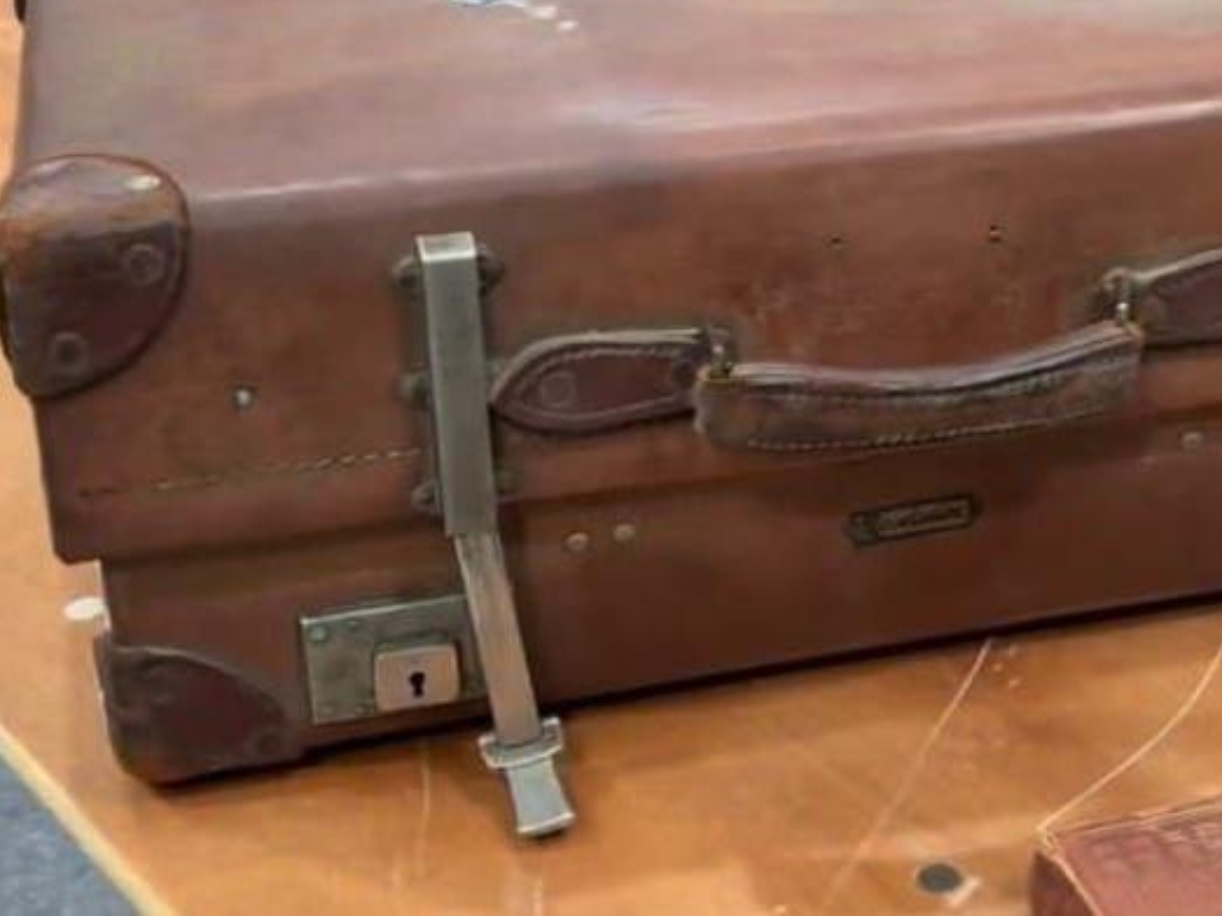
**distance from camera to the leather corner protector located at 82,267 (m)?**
1.29 meters

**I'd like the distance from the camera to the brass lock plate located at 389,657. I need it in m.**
1.37 meters

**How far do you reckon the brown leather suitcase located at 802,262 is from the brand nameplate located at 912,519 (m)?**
0.11 meters

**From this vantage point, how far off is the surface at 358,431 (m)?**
1.34 meters

